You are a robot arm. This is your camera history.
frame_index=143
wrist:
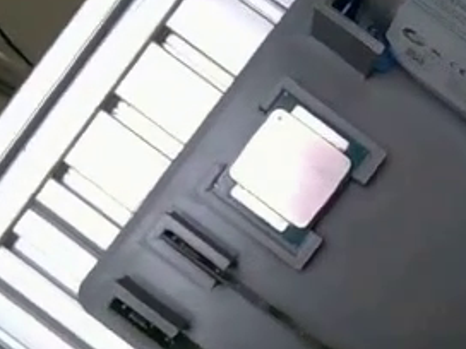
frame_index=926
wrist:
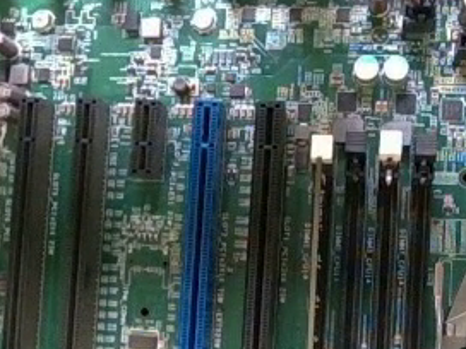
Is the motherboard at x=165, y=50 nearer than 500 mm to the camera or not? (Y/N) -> Y
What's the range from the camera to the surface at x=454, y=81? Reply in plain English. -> Relative to the camera, the surface at x=454, y=81 sits at a depth of 214 mm.
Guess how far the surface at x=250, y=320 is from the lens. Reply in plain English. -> The distance from the camera to the surface at x=250, y=320 is 208 mm.
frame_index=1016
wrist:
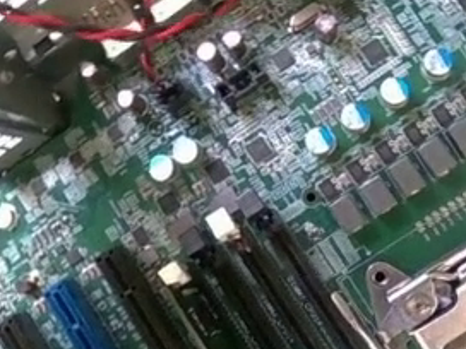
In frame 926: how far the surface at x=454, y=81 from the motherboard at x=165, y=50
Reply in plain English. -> The motherboard at x=165, y=50 lies at a distance from the surface at x=454, y=81 of about 97 mm.
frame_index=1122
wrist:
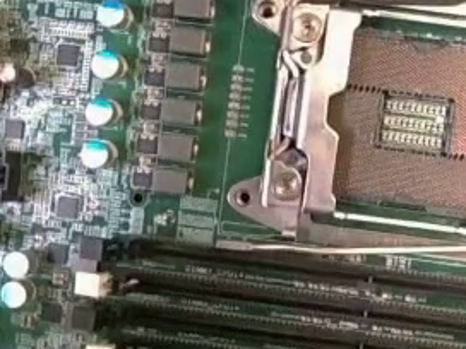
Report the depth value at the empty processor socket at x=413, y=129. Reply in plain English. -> Seen from the camera, the empty processor socket at x=413, y=129 lies at a depth of 197 mm.
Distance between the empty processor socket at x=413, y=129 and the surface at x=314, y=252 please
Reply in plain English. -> The distance separating the empty processor socket at x=413, y=129 and the surface at x=314, y=252 is roughly 46 mm.
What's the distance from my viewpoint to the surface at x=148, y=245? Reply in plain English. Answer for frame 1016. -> The surface at x=148, y=245 appears at a camera distance of 218 mm.
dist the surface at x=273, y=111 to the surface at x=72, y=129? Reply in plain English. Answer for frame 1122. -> The direct distance between the surface at x=273, y=111 and the surface at x=72, y=129 works out to 62 mm.
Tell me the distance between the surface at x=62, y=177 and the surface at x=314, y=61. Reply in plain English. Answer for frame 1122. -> Straight-line distance, the surface at x=62, y=177 to the surface at x=314, y=61: 84 mm.
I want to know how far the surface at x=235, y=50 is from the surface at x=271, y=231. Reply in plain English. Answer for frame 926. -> The surface at x=235, y=50 and the surface at x=271, y=231 are 63 mm apart.
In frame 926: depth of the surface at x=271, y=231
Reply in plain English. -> The image puts the surface at x=271, y=231 at a depth of 213 mm.
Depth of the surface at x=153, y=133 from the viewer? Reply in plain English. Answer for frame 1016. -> The surface at x=153, y=133 is at a depth of 219 mm.
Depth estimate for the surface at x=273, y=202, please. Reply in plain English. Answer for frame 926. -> From the lens, the surface at x=273, y=202 is about 212 mm away.
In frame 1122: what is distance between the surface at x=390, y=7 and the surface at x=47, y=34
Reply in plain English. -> The surface at x=47, y=34 lies at a distance from the surface at x=390, y=7 of about 103 mm.
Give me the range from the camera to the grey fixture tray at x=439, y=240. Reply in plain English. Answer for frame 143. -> The camera is separated from the grey fixture tray at x=439, y=240 by 296 mm.
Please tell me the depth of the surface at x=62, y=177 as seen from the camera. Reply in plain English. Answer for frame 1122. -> The depth of the surface at x=62, y=177 is 210 mm.
